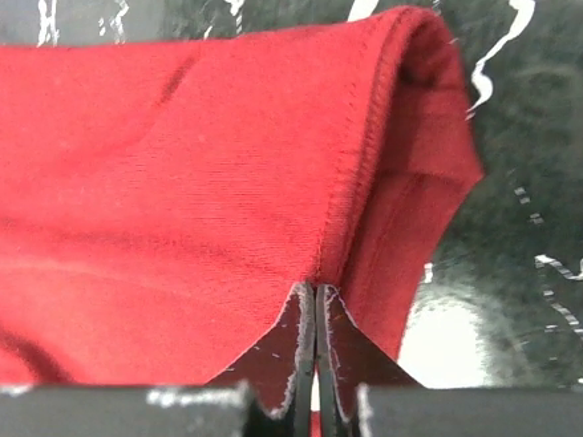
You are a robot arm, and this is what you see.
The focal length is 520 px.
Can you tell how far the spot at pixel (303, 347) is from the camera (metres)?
The spot at pixel (303, 347) sits about 0.097 metres away.

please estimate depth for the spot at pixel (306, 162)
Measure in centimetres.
Somewhere near 16.1 centimetres.

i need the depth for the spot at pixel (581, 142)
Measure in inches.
It's 5.8 inches away.

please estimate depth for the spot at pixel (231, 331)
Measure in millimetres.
The depth is 198 millimetres.

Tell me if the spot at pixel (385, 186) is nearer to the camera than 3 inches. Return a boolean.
false

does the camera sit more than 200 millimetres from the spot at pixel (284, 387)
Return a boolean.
false

